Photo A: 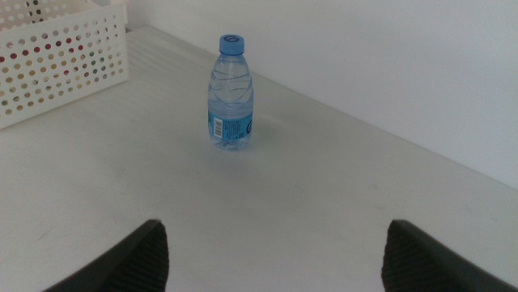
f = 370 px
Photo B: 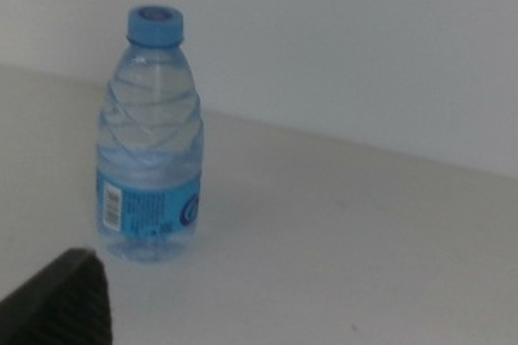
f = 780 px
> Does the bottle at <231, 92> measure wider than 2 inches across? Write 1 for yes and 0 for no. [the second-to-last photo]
1
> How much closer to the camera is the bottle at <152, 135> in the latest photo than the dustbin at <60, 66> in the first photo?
3.9 inches
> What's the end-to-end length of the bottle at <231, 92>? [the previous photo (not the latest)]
6.4 inches
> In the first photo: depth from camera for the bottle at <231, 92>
18.9 inches
